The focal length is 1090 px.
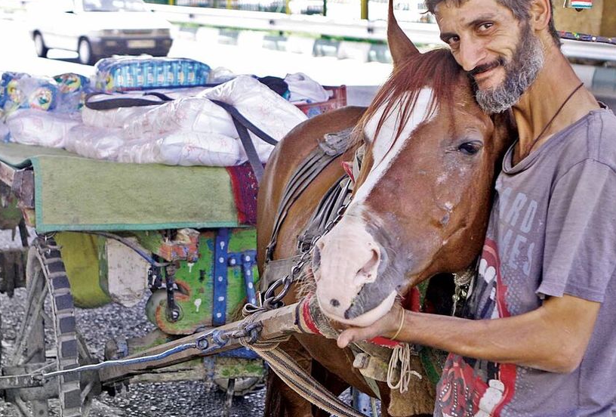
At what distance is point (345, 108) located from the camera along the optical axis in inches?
156

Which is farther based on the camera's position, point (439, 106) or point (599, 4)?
point (599, 4)

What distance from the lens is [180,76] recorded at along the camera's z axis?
4932 millimetres

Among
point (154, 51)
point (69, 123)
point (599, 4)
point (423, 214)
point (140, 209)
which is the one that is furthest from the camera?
point (154, 51)

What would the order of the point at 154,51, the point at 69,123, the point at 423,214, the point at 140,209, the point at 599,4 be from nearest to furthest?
1. the point at 423,214
2. the point at 140,209
3. the point at 69,123
4. the point at 599,4
5. the point at 154,51

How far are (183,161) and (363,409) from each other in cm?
124

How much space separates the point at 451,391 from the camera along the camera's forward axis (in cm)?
208

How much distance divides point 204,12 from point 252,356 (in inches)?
1113

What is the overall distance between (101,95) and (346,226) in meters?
2.85

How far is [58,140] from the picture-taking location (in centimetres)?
443

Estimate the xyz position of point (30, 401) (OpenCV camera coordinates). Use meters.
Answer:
(-1.04, 0.72, 4.05)

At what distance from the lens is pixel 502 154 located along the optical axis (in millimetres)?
2141

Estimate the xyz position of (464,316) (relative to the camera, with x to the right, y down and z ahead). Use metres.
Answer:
(0.31, 0.21, 2.13)

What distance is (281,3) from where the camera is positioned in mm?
32666

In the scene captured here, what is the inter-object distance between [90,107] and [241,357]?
1.27 m

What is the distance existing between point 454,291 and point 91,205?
1.77 m

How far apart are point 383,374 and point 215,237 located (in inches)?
60.8

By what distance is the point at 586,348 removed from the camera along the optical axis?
6.31ft

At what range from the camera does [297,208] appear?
3389 mm

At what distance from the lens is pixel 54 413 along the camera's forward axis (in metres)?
4.87

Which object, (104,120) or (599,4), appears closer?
(104,120)

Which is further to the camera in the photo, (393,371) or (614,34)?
(614,34)

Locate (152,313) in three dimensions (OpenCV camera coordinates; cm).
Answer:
(-57, 38, 396)
